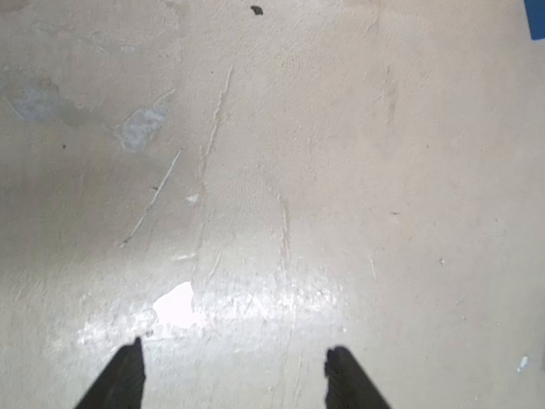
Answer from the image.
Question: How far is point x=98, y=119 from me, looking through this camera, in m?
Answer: The camera is 0.139m from point x=98, y=119.

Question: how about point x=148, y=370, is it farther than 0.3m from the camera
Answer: no

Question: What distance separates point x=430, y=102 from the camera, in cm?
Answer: 20.6cm from the camera.

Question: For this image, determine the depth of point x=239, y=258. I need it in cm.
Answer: Estimated at 17.3cm.

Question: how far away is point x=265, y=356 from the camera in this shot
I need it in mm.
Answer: Around 186mm.

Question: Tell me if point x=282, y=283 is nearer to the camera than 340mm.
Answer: yes

